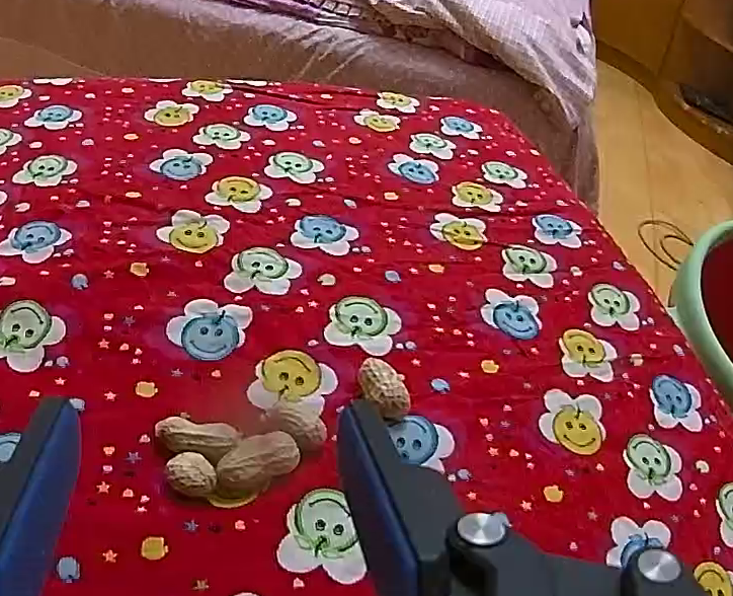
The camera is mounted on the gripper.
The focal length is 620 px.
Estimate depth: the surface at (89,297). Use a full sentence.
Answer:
Relative to the camera, the surface at (89,297) sits at a depth of 27.3 cm.
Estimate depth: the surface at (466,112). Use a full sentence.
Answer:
Relative to the camera, the surface at (466,112) sits at a depth of 53.5 cm.
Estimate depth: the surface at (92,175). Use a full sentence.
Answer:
Relative to the camera, the surface at (92,175) sits at a depth of 35.2 cm.
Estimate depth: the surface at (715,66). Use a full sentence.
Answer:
Relative to the camera, the surface at (715,66) sits at a depth of 238.8 cm.
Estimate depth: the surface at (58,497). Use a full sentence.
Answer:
Relative to the camera, the surface at (58,497) sits at a depth of 9.2 cm.
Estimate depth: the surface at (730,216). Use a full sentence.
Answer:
Relative to the camera, the surface at (730,216) sits at a depth of 191.7 cm.
